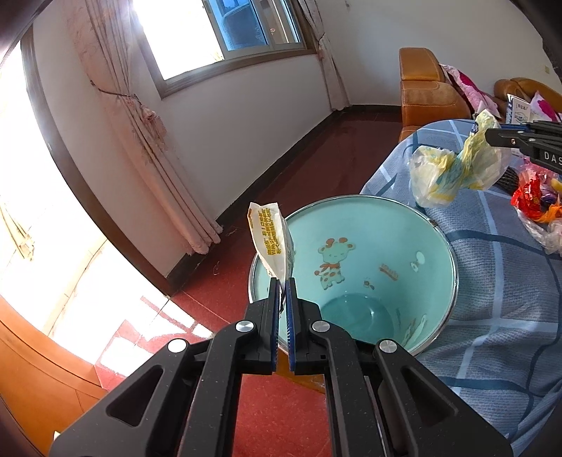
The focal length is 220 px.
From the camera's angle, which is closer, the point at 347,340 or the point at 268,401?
the point at 347,340

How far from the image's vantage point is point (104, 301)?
1.199m

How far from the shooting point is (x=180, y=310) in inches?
38.38

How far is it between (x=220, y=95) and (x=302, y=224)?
45.16 inches

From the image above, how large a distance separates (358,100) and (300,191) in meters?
1.689

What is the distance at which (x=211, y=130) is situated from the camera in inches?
42.07

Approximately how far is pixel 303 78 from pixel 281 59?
0.360m

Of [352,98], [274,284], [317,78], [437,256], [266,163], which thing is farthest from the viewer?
[352,98]

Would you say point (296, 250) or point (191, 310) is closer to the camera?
point (296, 250)

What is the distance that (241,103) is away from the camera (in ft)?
3.904

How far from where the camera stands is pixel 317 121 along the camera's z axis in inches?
77.82

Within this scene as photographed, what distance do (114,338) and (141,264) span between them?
2.105 feet

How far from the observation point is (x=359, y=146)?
1708mm

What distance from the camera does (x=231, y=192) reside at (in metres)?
1.301

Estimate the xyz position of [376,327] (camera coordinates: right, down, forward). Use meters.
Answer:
(0.174, 0.176, 0.341)

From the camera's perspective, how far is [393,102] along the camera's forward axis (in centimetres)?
196.4

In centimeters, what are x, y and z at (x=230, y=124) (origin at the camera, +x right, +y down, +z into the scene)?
(-30.3, -64.3, 117.1)

